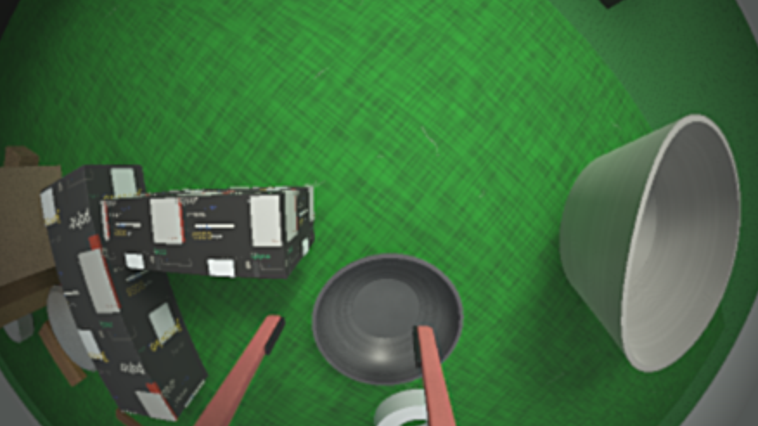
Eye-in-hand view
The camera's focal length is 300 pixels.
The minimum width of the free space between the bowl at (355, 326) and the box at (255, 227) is 2 cm.
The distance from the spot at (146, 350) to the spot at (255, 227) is 13 cm.
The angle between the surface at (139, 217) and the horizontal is 0°.
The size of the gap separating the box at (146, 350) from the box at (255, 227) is 2 cm.
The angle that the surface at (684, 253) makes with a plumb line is 14°.
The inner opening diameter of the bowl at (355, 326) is 8 cm.
